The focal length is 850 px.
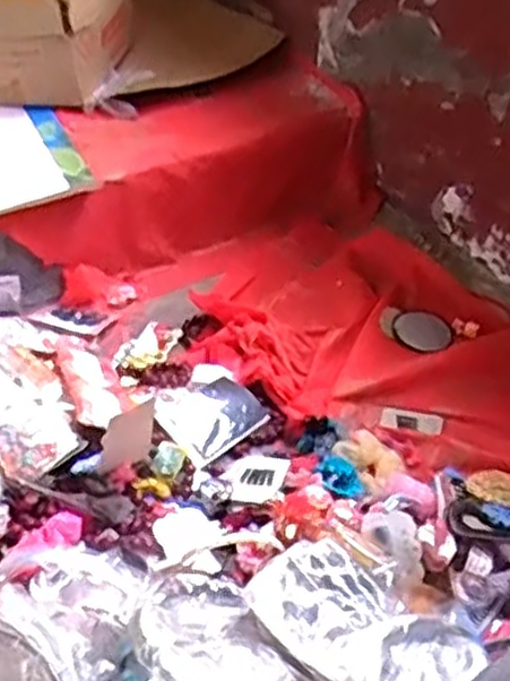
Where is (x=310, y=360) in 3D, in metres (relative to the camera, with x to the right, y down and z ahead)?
(0.087, 0.031, 1.330)

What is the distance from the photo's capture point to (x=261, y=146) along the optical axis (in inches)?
67.34

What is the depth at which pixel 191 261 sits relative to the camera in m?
1.60

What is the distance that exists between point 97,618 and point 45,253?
0.78 meters

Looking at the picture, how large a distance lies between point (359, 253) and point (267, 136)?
0.999 ft

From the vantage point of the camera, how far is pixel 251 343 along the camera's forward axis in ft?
4.29

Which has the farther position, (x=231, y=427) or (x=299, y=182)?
(x=299, y=182)

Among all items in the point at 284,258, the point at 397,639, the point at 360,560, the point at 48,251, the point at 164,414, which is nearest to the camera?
the point at 397,639

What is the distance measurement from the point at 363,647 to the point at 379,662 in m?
0.03

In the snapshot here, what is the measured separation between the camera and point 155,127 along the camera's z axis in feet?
5.62

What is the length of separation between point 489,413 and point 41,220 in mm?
784

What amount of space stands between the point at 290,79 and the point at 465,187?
507 mm

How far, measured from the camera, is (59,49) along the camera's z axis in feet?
5.43

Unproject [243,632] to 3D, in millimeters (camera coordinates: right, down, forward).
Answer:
(-11, 284, 826)

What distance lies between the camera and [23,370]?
1.21m

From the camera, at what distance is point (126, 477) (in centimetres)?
106.3

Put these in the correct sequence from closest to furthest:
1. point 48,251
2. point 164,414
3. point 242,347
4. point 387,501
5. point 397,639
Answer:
point 397,639 → point 387,501 → point 164,414 → point 242,347 → point 48,251

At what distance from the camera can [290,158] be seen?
1.72 meters

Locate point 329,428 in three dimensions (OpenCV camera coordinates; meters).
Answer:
(0.101, 0.118, 1.140)

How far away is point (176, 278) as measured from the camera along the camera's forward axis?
1578 millimetres

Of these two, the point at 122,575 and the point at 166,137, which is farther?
the point at 166,137

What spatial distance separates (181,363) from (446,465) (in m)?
0.45

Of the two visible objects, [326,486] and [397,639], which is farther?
[326,486]
